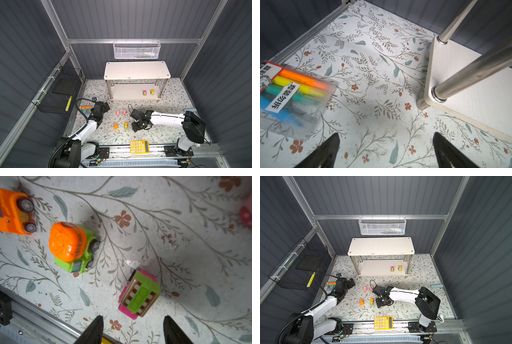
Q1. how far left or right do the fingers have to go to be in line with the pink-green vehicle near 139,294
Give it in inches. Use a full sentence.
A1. The lateral shift required before the jaws line up with the pink-green vehicle near 139,294 is 0.2 inches right.

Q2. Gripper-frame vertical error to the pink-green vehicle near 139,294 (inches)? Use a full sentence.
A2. In the gripper frame, the pink-green vehicle near 139,294's up/down displacement from the approach line is 1.1 inches up.

